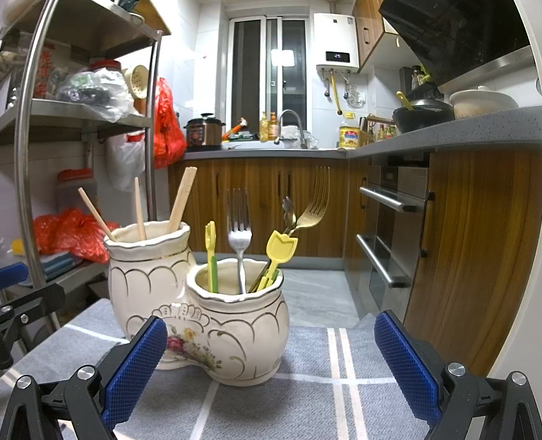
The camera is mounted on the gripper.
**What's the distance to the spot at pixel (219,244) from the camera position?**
Roughly 1752 millimetres

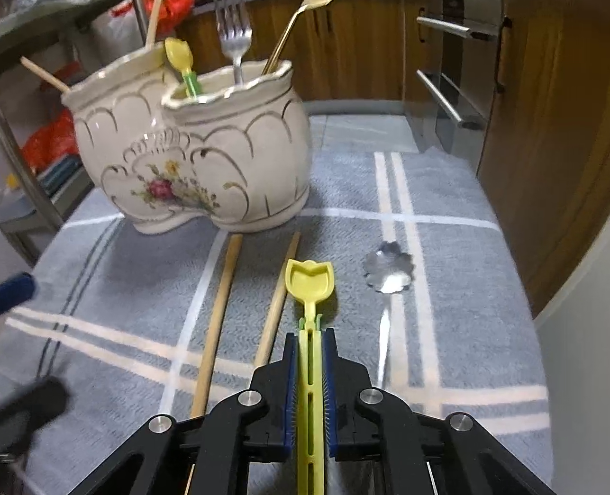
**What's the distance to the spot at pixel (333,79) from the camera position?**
Roughly 1382 millimetres

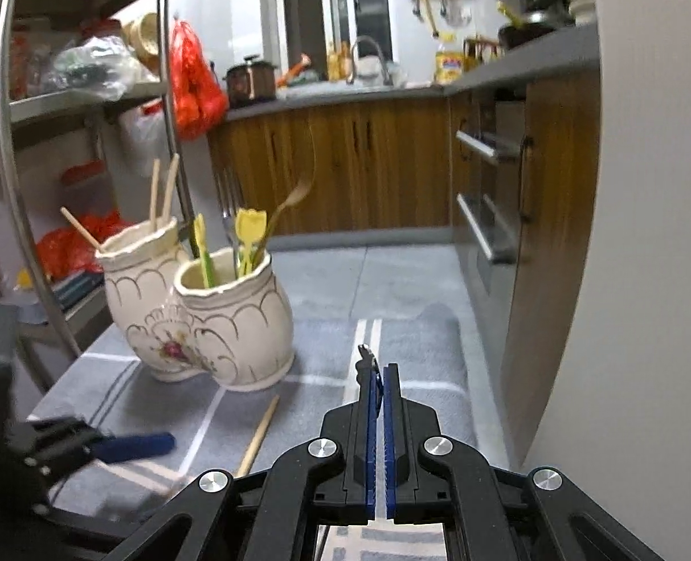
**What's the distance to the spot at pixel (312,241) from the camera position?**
Roughly 1824 millimetres

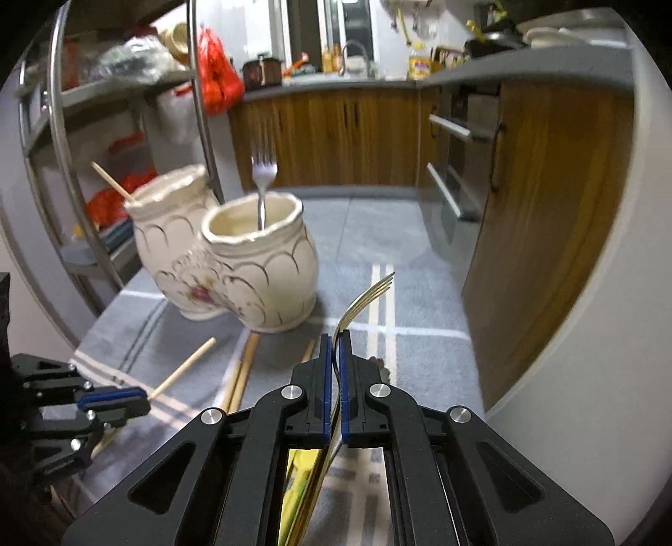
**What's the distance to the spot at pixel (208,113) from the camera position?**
Roughly 1092 millimetres

